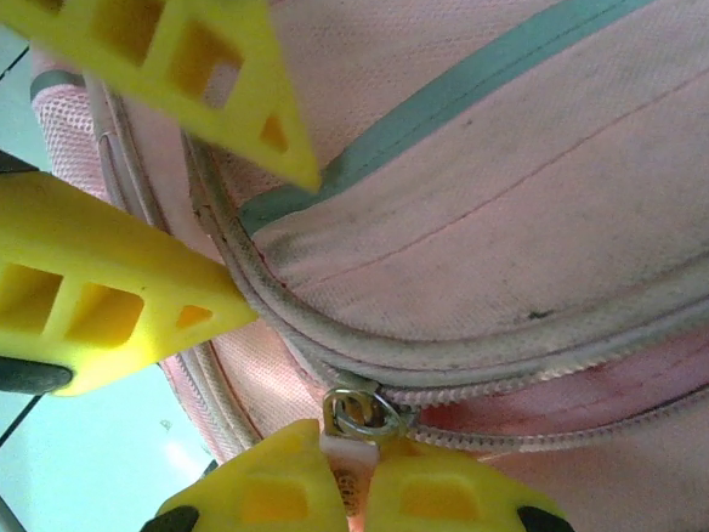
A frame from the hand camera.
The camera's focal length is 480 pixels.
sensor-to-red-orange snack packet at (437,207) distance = Not in frame
soft pink backpack position in the image = (538,201)
viewer distance to the point at (471,436) = 0.084 m
